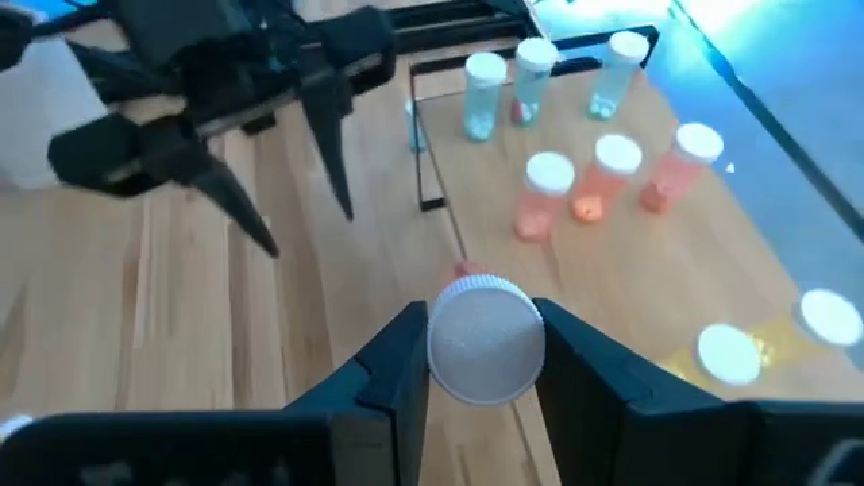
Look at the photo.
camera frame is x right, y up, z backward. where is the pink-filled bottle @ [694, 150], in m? (0.145, 0.053, -0.249)
